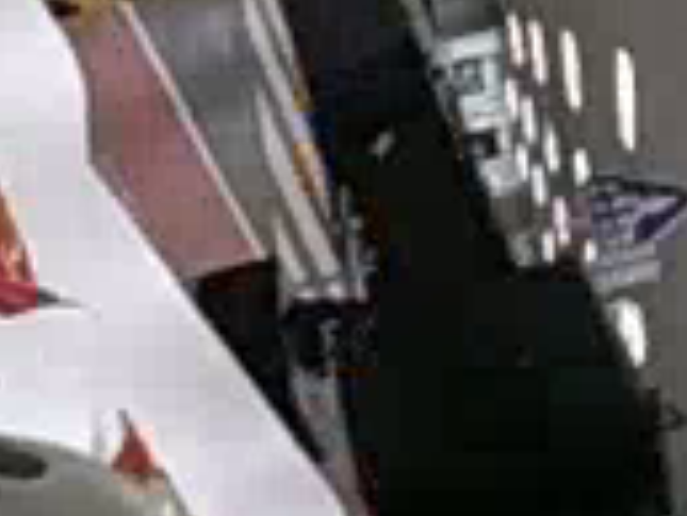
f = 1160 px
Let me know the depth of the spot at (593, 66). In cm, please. roughly 930.6 centimeters
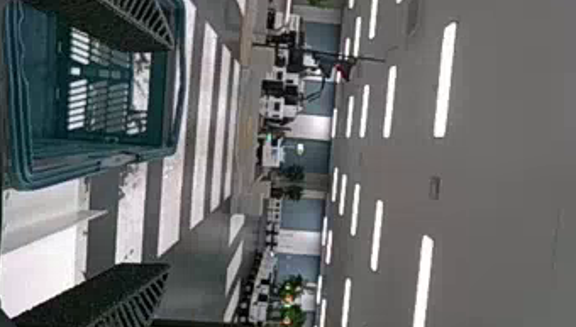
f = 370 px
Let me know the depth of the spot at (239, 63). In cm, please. roughly 624.1 centimeters
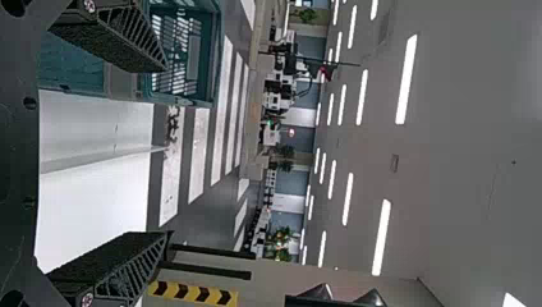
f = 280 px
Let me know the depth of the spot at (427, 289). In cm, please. roughly 283.9 centimeters
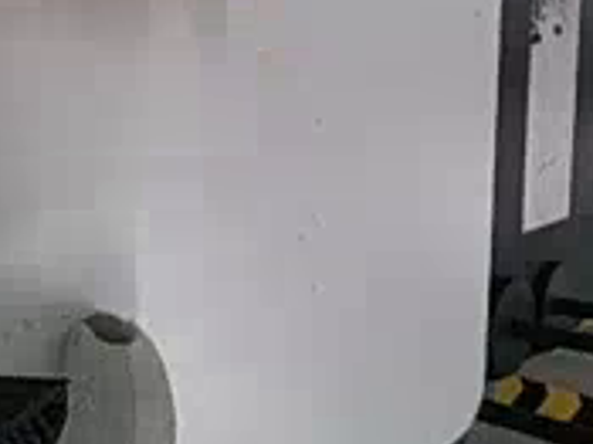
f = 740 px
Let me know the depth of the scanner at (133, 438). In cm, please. roughly 25.6 centimeters
